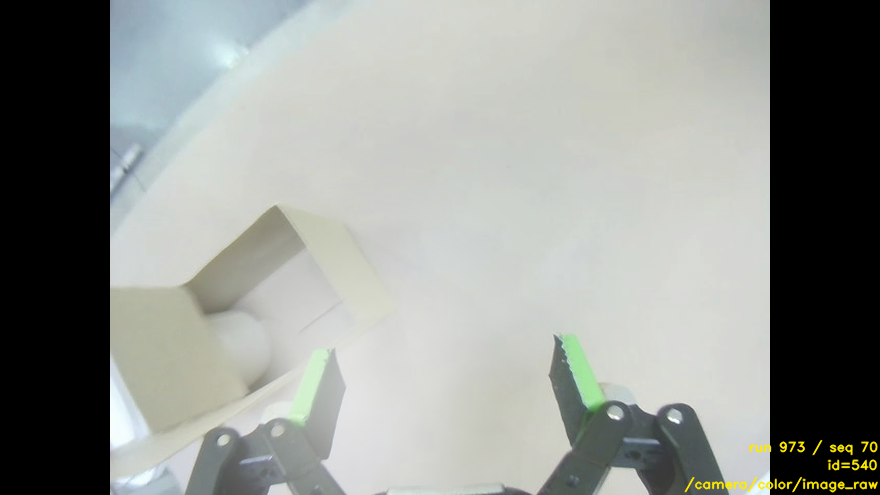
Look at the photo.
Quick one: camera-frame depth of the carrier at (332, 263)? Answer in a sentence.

The carrier at (332, 263) lies at roughly 21 cm from the camera.

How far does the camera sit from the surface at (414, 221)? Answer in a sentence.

The distance from the camera to the surface at (414, 221) comes out to 28 cm.

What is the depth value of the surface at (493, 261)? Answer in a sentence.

The distance between the lens and the surface at (493, 261) is 27 cm.

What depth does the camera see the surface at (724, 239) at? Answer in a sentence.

From the viewpoint of this photo, the surface at (724, 239) is 24 cm away.

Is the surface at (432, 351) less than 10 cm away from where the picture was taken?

no

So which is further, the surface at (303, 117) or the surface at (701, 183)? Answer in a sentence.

Between the surface at (303, 117) and the surface at (701, 183), the object deeper in the scene is the surface at (303, 117).

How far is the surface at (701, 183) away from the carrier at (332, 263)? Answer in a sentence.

Going straight from the surface at (701, 183) to the carrier at (332, 263) covers 29 cm.

